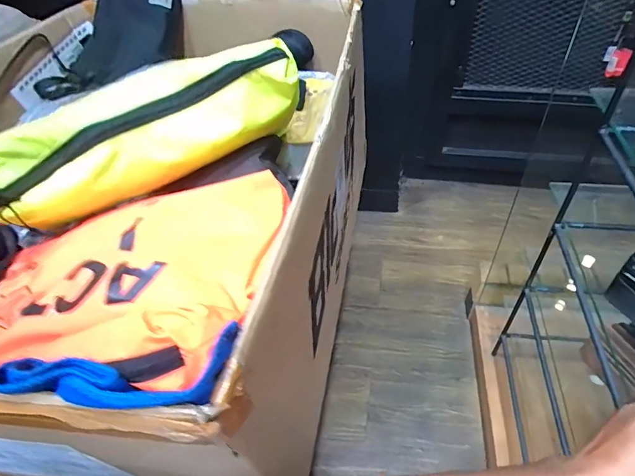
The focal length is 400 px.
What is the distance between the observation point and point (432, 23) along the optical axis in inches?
42.98

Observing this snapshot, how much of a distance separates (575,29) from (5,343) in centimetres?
136.3

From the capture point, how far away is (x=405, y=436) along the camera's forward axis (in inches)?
36.54

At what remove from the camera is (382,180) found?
1.302m

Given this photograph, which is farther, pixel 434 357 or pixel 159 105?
pixel 434 357

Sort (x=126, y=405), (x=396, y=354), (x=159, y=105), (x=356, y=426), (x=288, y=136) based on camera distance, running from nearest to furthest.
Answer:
(x=126, y=405) < (x=159, y=105) < (x=288, y=136) < (x=356, y=426) < (x=396, y=354)

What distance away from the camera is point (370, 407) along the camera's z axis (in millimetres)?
957

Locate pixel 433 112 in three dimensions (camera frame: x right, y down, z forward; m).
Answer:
(0.388, -0.416, 1.309)

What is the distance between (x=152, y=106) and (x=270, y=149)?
0.387ft

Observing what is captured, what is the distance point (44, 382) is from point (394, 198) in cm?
121.5

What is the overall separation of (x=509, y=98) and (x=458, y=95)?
16.3 centimetres

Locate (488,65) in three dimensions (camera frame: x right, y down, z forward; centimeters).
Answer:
(51.5, -51.8, 116.7)

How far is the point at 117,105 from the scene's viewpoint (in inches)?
15.74

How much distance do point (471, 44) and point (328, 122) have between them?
93.8 centimetres

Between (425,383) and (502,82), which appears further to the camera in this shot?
(502,82)

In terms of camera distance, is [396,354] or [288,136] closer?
[288,136]

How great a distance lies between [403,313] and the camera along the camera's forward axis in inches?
44.94

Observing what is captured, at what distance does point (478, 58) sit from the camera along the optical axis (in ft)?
3.780

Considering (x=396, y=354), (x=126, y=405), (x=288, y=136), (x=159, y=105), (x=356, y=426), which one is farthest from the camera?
(x=396, y=354)

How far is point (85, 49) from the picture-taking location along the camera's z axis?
73.6 centimetres

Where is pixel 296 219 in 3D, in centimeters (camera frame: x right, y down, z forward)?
(-1.6, -1.5, 32.5)

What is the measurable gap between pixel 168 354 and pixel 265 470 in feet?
0.978

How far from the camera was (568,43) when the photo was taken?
1085 millimetres
